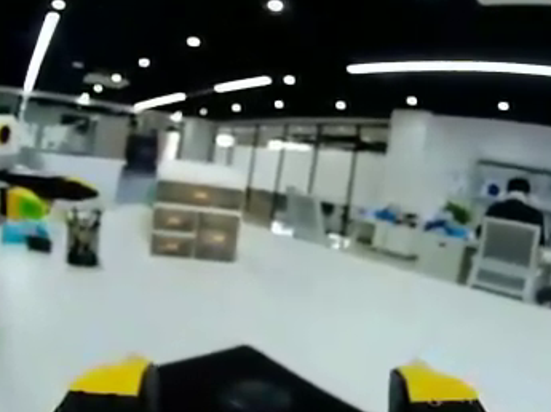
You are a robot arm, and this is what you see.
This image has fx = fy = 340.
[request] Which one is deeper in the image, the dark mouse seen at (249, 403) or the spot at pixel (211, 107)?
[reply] spot at pixel (211, 107)
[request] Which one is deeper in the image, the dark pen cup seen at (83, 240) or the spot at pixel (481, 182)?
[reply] spot at pixel (481, 182)
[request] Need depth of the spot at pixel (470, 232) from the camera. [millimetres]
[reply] 2738
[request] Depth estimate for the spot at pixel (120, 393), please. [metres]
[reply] 0.085
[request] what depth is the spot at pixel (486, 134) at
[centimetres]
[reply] 443.3
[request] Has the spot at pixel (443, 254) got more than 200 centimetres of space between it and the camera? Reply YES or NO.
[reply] YES.
